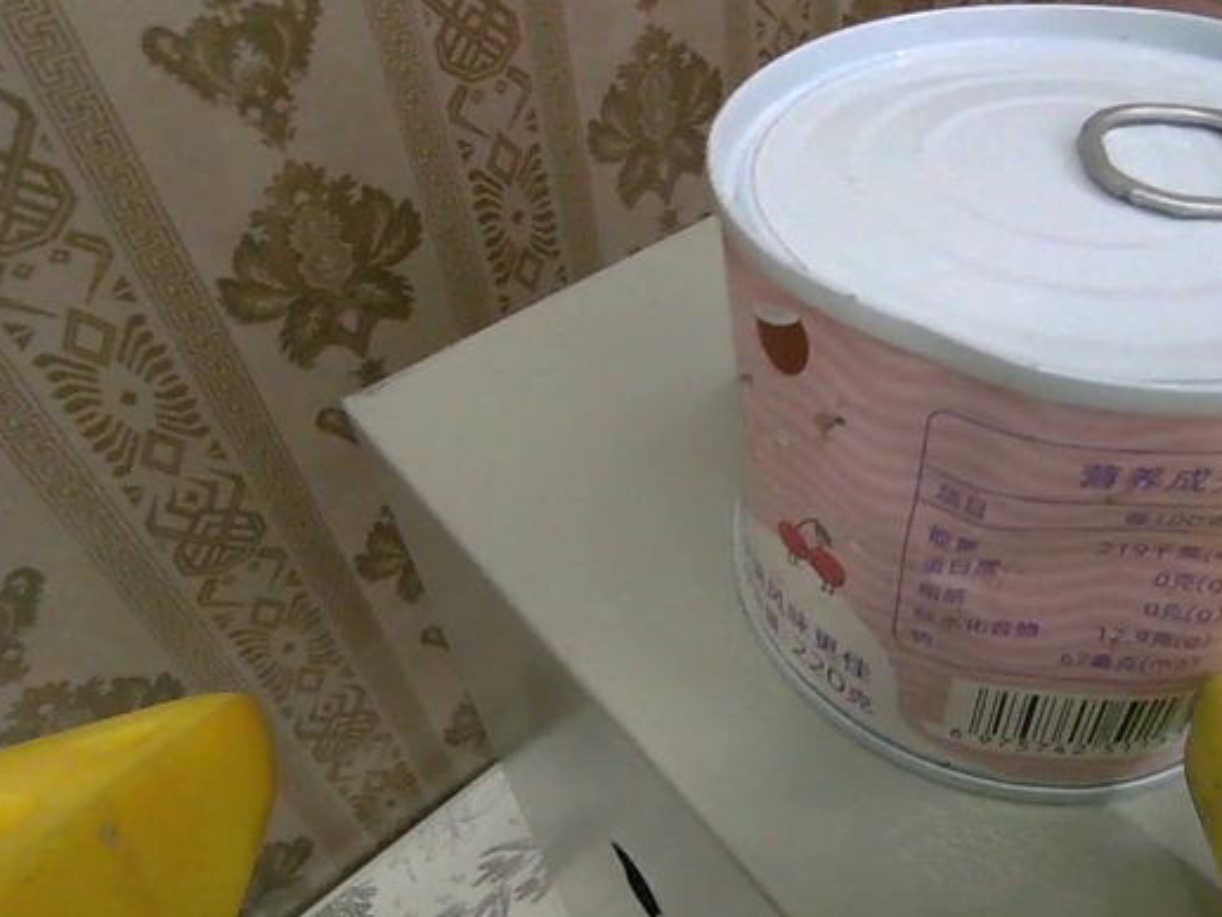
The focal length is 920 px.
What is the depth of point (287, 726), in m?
0.387
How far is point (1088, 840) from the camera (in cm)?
10.1
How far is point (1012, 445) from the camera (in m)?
0.071
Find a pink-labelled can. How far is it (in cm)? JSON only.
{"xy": [1097, 367], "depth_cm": 6.6}
